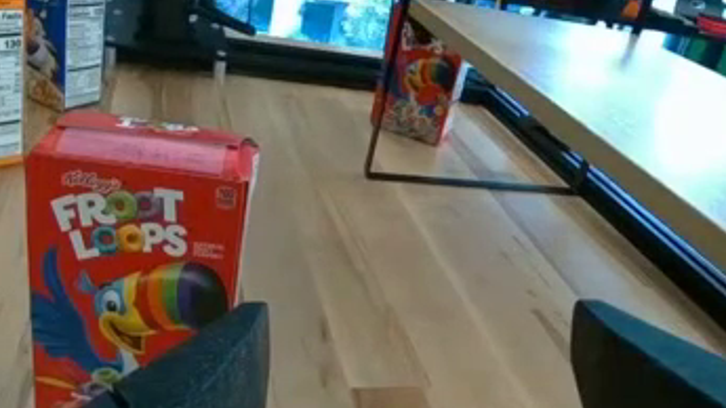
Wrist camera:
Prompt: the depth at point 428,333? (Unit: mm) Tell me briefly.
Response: That's 386 mm.

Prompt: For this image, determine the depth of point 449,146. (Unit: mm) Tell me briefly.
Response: Approximately 666 mm.

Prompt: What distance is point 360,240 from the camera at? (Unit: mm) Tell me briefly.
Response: I'd say 465 mm.

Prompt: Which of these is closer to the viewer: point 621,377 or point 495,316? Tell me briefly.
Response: Point 621,377 is closer to the camera.

